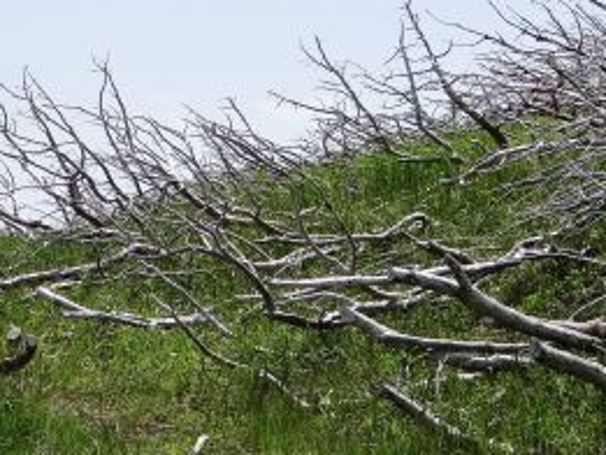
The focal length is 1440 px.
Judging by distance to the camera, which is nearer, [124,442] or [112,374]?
[124,442]

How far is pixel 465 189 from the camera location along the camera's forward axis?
30.5 ft

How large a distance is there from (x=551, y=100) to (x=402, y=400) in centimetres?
414

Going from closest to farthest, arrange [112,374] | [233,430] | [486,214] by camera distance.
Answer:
[233,430] → [112,374] → [486,214]

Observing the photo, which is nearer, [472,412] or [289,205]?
[472,412]

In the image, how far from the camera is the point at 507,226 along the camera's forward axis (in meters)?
7.69

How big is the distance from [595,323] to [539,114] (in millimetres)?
4122

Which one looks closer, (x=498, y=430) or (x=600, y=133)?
(x=498, y=430)

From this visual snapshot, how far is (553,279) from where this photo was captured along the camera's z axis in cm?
738

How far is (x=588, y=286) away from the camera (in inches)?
282

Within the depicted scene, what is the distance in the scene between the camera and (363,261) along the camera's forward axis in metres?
8.32

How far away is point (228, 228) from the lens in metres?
9.73

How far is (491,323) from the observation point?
22.8ft

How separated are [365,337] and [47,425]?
1.84m

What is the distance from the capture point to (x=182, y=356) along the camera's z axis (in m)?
7.32

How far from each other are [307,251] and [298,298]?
932 millimetres

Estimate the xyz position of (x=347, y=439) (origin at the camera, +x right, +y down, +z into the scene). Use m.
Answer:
(0.16, 0.79, 5.39)

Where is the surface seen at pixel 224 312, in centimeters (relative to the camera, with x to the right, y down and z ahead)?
(-45, 48, 817)

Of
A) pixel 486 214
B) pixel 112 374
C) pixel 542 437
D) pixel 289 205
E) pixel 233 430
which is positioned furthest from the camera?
pixel 289 205

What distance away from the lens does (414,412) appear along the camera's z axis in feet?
18.3

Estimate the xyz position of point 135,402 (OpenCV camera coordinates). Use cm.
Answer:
(-78, 82, 676)

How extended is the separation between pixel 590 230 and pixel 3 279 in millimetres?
3834

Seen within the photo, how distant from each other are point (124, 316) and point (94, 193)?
2.45 metres
